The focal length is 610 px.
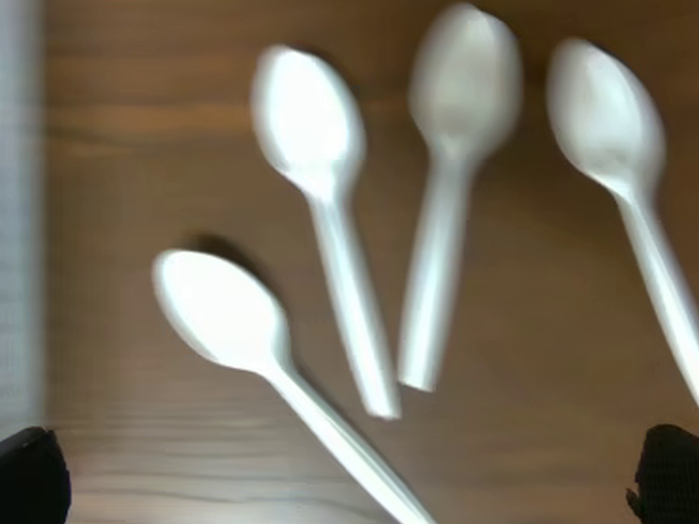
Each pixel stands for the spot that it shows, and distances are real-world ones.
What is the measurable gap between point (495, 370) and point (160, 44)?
0.723ft

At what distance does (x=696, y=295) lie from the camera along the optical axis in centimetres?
26.5

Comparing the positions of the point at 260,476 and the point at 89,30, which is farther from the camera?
the point at 89,30

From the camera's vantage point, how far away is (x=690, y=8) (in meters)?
0.272

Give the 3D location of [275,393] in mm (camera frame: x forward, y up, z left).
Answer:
(278, -60, 34)

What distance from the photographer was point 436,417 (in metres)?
0.271

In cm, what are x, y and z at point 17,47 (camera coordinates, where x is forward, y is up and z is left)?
(29.9, 10.7, 16.6)

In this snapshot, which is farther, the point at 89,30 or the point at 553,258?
the point at 89,30

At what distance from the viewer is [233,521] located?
0.904ft

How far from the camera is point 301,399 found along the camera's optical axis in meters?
0.276

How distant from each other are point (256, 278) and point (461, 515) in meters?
0.139

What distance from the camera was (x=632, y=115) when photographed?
264mm

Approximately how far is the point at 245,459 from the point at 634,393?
0.174m

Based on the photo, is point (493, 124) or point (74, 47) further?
point (74, 47)

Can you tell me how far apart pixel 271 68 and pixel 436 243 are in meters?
0.110

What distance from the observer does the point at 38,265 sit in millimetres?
291

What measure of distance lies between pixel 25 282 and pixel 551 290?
246 mm

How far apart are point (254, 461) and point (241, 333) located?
5.8 centimetres

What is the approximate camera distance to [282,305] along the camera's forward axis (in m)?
0.280

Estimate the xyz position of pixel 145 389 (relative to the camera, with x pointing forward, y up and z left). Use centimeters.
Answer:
(28.3, -6.0, 9.5)

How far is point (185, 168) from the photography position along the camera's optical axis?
28.8 cm
